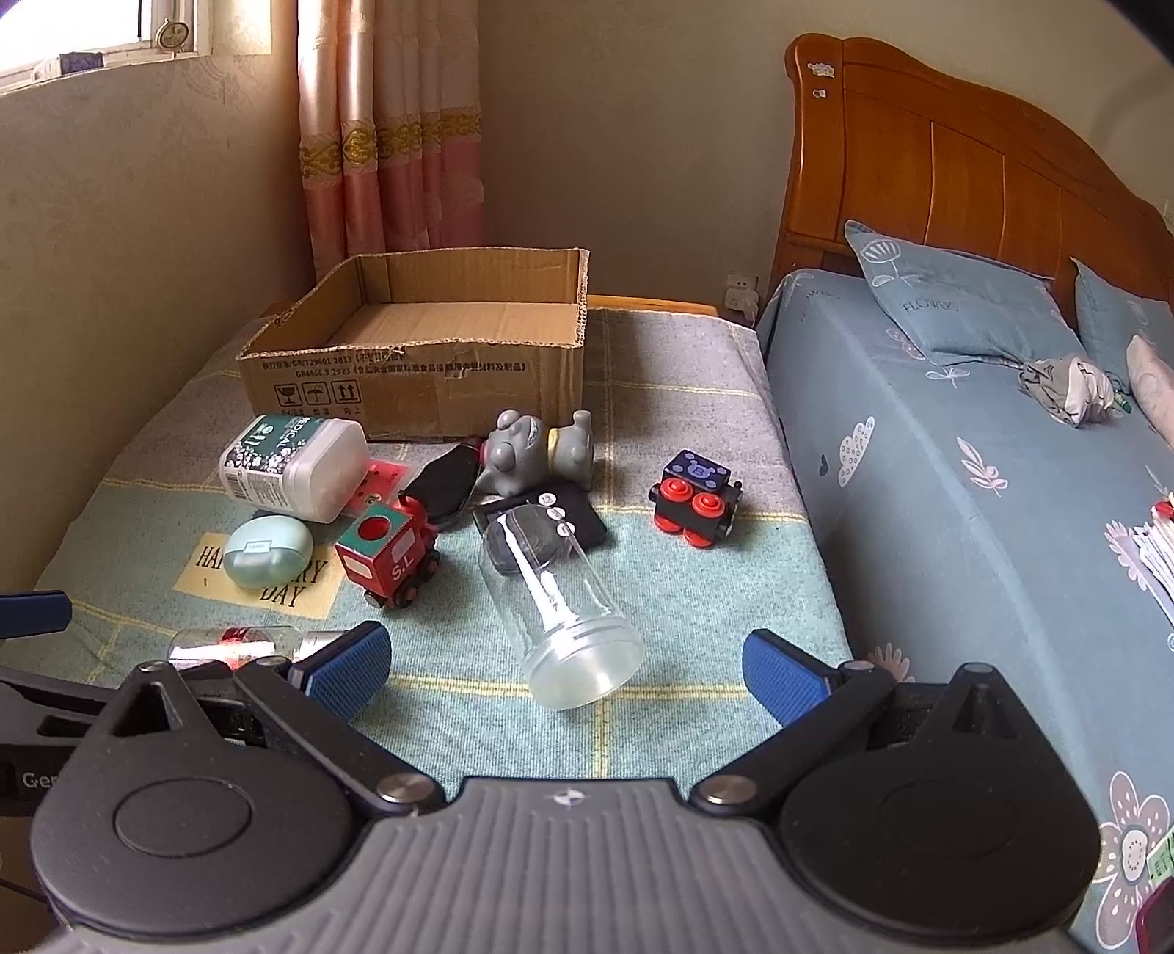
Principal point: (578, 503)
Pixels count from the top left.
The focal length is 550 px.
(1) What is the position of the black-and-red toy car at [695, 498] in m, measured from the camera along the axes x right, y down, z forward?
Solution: 0.074, -0.003, 0.313
